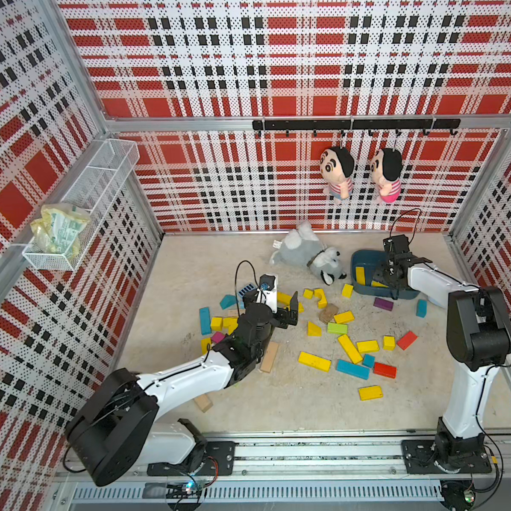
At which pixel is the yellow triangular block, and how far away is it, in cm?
(312, 330), 95.8 cm
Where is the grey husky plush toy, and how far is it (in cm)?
(301, 245), 106.2 cm
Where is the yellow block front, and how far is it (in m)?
(374, 392), 0.846 m
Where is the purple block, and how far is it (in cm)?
(384, 304), 102.5 cm
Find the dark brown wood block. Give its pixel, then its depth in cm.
(326, 316), 97.0 cm
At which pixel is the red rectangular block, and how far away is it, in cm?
(389, 371), 88.6 cm
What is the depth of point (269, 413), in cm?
82.0
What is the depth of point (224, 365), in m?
0.595
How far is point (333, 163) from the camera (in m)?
0.931
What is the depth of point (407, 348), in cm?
93.3
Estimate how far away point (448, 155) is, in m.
1.025
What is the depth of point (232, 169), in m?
1.067
